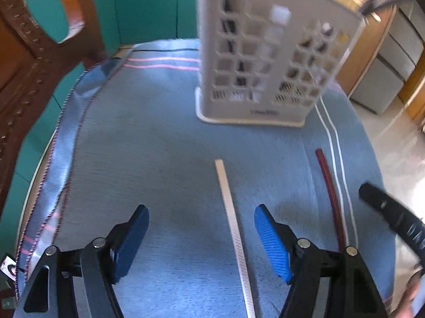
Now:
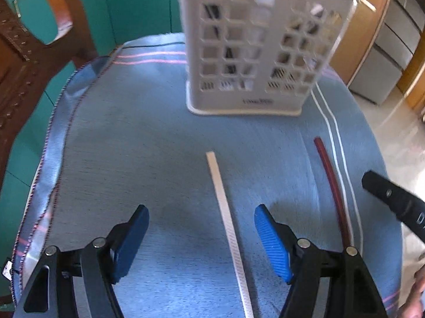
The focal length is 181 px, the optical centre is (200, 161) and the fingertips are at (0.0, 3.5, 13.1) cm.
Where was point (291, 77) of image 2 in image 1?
[297, 91]
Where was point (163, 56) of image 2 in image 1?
[173, 61]
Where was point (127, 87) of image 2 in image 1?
[137, 90]
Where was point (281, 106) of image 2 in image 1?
[287, 117]
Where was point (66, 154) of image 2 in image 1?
[76, 155]
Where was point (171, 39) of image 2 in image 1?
[181, 45]
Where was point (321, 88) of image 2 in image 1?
[325, 101]
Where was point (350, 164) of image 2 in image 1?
[348, 175]
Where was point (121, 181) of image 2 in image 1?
[131, 184]
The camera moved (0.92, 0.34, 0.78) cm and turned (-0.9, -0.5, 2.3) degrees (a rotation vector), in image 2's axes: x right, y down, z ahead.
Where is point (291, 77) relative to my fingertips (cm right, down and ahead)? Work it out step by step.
In image 1: (297, 91)
Lens distortion: too large to triangulate
Depth ≈ 13.9 cm
Right of the camera ≈ 8.4 cm
Down from the camera ≈ -7.8 cm
Offset = (right, down, depth) − fingertips = (8.4, -7.8, 13.9) − (0.0, 3.5, 13.1) = (8.4, -11.3, 0.8) cm
Would closing now pinch that exact spot? no
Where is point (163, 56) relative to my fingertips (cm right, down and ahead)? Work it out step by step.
In image 1: (173, 61)
Lens distortion: too large to triangulate
Depth ≈ 21.3 cm
Right of the camera ≈ -5.0 cm
Down from the camera ≈ -14.4 cm
Offset = (right, down, depth) − fingertips = (-5.0, -14.4, 21.3) − (0.0, 3.5, 13.1) = (-5.0, -17.9, 8.2) cm
Would closing now pinch that exact spot? no
